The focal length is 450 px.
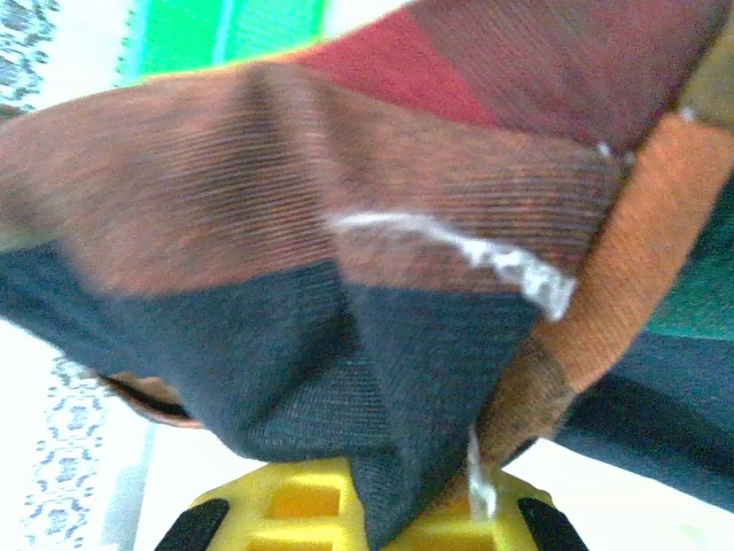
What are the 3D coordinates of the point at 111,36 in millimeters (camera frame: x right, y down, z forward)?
(-301, -288, 525)

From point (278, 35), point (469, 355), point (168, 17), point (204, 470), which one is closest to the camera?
point (469, 355)

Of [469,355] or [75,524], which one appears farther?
[75,524]

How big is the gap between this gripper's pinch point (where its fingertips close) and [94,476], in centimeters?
59.4

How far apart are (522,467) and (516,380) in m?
0.176

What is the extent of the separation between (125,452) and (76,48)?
483 millimetres

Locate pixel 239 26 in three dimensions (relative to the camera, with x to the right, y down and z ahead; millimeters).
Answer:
(-91, -181, 319)

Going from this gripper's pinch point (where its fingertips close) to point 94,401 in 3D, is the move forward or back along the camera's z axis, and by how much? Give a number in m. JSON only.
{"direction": "forward", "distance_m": 0.445}

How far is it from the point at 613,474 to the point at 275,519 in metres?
0.175

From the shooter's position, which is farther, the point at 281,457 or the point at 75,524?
the point at 75,524

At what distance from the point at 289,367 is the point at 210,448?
417 mm

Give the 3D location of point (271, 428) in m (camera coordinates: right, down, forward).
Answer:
(-0.014, 0.021, 0.065)

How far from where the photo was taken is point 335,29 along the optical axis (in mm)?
391

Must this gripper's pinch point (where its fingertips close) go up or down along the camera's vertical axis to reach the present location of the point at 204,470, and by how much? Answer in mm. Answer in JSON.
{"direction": "down", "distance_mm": 145}

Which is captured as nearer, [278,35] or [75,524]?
[278,35]

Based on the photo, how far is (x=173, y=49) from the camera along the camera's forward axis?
1.702 ft

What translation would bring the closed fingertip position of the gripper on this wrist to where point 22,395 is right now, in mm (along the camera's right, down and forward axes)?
(-378, 91, 395)

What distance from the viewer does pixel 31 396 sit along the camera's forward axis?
494mm

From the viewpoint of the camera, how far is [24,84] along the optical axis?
47.3 centimetres

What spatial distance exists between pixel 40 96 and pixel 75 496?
1.498 feet

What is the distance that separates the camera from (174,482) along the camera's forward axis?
46.8cm

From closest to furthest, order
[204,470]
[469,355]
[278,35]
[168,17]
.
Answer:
1. [469,355]
2. [278,35]
3. [204,470]
4. [168,17]

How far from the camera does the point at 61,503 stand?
52.0cm

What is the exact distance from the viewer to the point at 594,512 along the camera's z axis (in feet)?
0.617

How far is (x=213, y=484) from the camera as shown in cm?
41.2

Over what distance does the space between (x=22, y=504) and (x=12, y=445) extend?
0.227ft

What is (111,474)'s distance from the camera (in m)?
0.556
